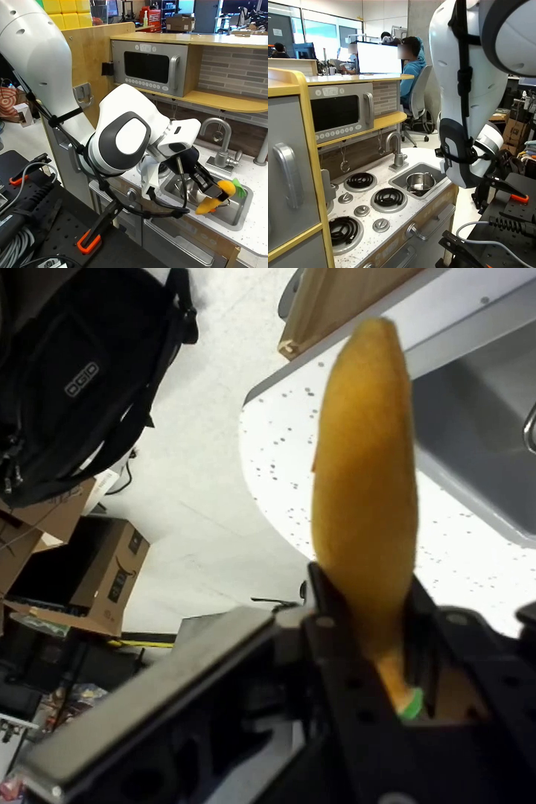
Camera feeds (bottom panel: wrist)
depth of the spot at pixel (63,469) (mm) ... 895
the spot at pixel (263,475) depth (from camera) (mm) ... 374
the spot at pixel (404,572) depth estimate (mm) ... 141
